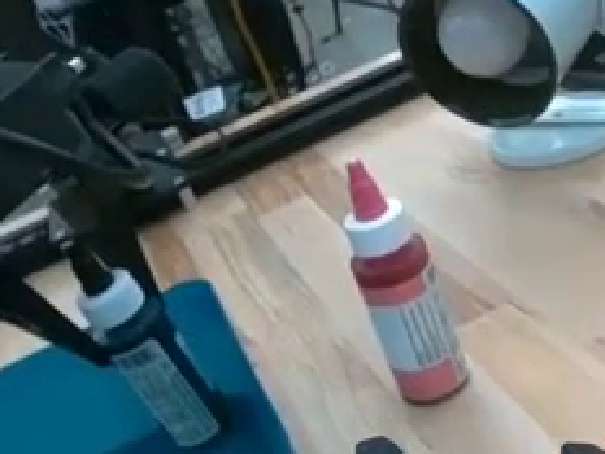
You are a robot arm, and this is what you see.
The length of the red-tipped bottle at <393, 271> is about 119 millimetres.
